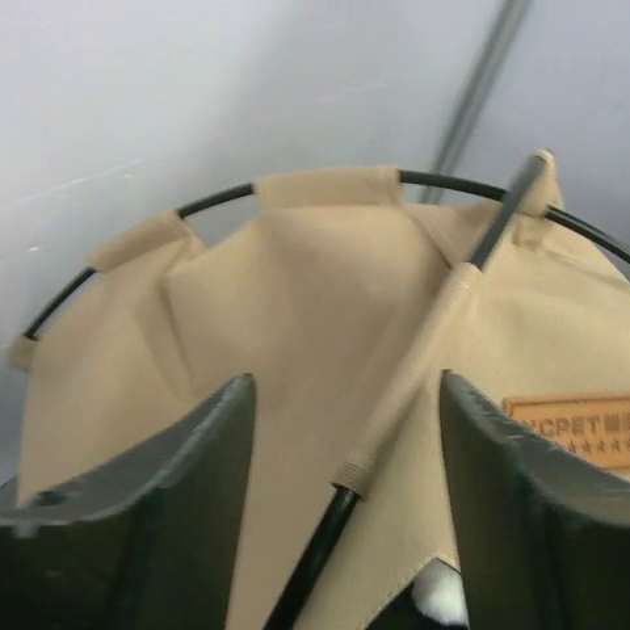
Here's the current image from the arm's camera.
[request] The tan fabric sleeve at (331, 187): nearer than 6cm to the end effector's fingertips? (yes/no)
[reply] No.
